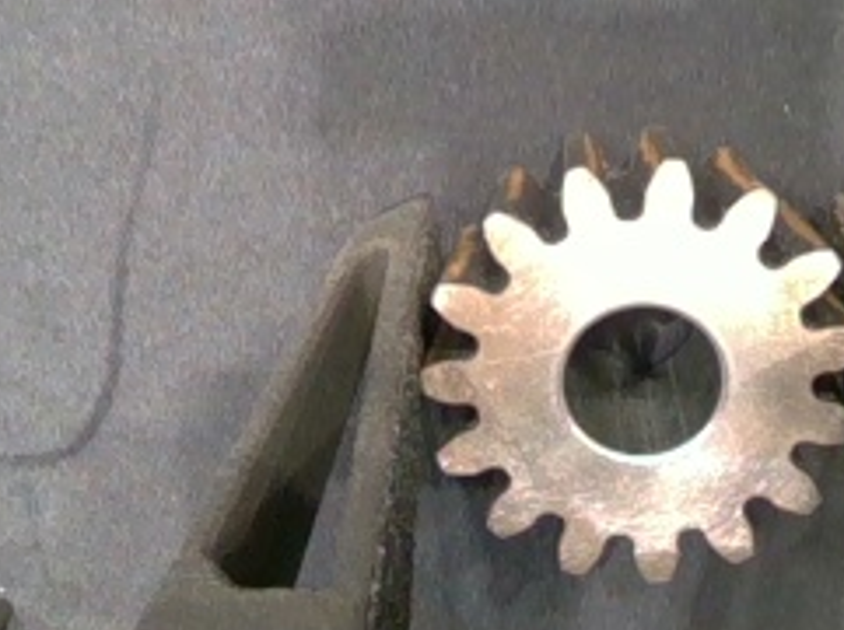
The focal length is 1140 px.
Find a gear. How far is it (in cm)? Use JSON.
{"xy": [656, 288], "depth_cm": 10.7}
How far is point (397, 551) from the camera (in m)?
0.085
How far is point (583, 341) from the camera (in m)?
0.120
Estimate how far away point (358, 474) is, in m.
0.085
